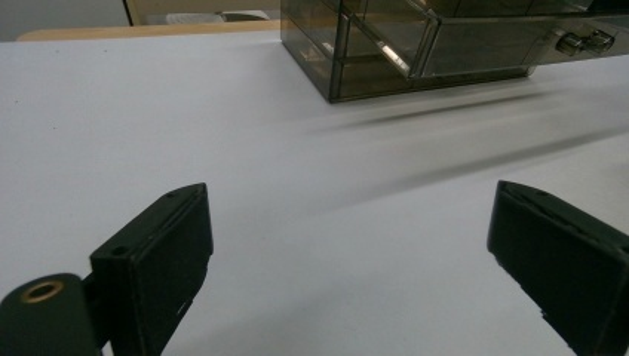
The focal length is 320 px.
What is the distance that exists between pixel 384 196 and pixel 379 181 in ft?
0.04

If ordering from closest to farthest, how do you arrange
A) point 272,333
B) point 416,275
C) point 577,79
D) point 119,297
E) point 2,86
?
point 119,297
point 272,333
point 416,275
point 2,86
point 577,79

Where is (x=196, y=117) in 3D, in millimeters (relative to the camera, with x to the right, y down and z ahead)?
(-87, -44, 236)

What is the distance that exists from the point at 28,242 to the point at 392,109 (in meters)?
0.25

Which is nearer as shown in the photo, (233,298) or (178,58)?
(233,298)

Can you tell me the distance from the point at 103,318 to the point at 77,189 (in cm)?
15.2

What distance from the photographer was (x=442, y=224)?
18.1 cm

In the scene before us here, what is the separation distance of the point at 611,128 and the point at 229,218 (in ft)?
1.06

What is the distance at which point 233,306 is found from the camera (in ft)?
0.46

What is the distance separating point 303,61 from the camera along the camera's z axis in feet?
0.96

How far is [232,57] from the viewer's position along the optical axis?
31.1 cm

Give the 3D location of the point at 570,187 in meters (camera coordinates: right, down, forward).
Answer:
(0.170, 0.006, 0.213)

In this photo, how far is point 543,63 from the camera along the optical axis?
19.3cm

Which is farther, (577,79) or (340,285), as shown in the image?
(577,79)

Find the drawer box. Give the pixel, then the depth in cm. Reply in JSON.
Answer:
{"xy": [414, 45], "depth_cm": 15.7}

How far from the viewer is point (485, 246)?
17.2 cm

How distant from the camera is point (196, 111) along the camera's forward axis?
24.1 centimetres

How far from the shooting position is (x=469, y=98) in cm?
29.3
